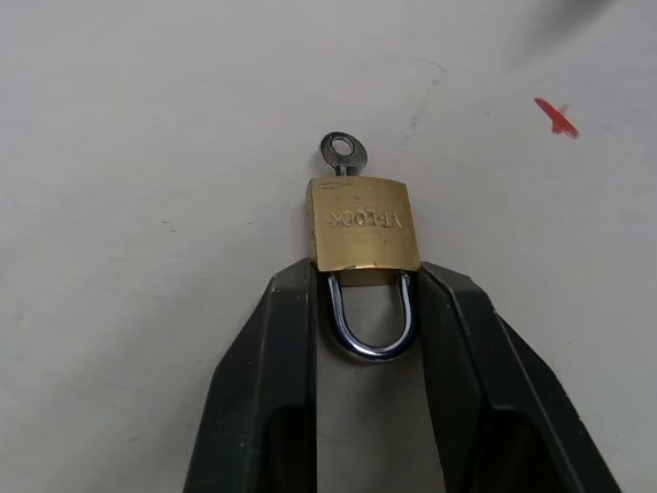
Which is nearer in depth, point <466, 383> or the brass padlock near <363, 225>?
Point <466, 383>.
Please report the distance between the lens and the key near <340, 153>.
110 mm.
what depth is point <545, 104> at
126 mm.
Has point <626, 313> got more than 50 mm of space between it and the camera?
Yes.
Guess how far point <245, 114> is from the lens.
114 mm.
